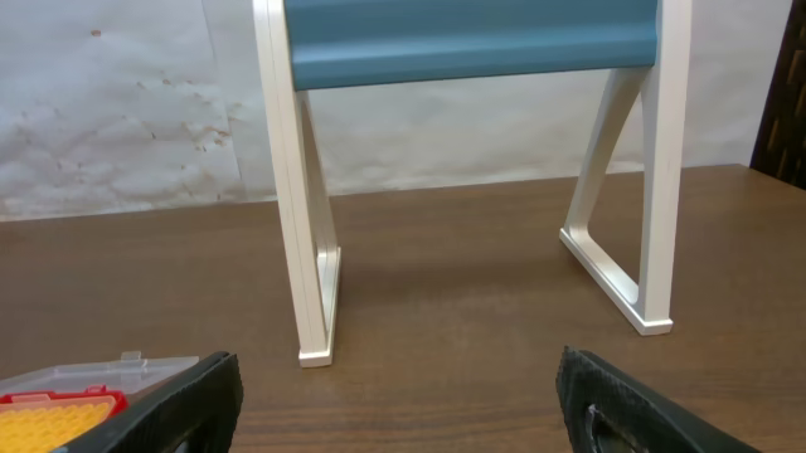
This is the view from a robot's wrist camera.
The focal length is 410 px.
> In the wrist cam, what up/down offset separates the end effector's pointing axis from the white-and-blue stand @ (466, 30)? In centimetres, please. No need to be exact.
up 6cm
> How far must the jaws travel forward to reach the level of the white-and-blue stand @ (466, 30)? In centimetres, please. No need to be exact.
25cm
> Can you confirm the white-and-blue stand @ (466, 30) lies to the right of the end effector?
yes
